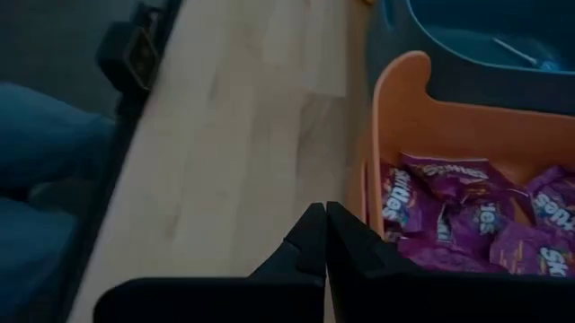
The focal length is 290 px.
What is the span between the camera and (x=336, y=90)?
0.308m

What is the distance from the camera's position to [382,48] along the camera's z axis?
0.841 feet

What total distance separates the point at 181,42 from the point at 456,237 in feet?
1.060

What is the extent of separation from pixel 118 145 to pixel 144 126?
2.8cm

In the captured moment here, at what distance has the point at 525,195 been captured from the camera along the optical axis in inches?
9.32

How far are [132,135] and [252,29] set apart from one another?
17.7cm

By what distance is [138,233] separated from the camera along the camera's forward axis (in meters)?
0.230

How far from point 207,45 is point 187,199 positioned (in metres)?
0.175

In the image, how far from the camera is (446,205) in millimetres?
232

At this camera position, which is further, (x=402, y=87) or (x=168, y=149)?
(x=168, y=149)

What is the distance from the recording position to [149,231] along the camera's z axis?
232 millimetres

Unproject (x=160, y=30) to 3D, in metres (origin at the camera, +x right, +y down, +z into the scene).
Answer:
(-0.142, -0.146, 0.319)

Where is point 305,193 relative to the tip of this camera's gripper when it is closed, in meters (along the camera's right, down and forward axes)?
(0.004, 0.008, 0.147)

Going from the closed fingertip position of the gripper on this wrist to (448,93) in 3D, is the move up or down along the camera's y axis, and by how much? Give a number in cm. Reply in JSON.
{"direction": "up", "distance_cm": 6.7}

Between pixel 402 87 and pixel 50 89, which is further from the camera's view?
pixel 50 89

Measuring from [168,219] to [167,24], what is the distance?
222 millimetres

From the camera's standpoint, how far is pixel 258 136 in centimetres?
27.6

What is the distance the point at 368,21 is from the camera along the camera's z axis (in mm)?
356

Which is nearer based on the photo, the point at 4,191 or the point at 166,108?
the point at 166,108

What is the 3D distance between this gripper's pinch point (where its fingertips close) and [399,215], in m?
0.133

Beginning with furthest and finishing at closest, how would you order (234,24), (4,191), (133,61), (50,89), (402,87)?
(50,89) → (4,191) → (234,24) → (133,61) → (402,87)

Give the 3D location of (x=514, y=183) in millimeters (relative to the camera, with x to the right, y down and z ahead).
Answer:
(199, 18, 256)

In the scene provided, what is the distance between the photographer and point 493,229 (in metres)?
0.221

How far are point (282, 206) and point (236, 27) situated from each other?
217mm

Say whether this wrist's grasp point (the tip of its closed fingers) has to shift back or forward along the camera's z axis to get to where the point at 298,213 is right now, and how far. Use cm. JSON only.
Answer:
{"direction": "forward", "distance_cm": 13.9}

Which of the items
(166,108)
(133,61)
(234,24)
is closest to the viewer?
(133,61)

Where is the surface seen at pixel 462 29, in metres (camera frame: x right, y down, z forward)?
(0.214, -0.166, 0.358)
